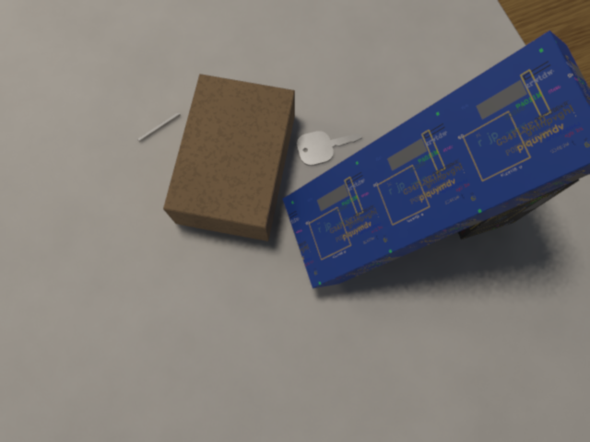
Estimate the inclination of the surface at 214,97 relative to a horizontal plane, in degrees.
About 0 deg
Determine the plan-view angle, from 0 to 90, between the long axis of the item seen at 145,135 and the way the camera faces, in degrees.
About 53 deg
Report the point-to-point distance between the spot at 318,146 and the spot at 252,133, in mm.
About 62 millimetres
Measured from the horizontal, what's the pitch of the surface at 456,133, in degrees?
About 44 deg
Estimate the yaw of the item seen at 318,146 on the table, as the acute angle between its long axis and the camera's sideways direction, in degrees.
About 15 deg
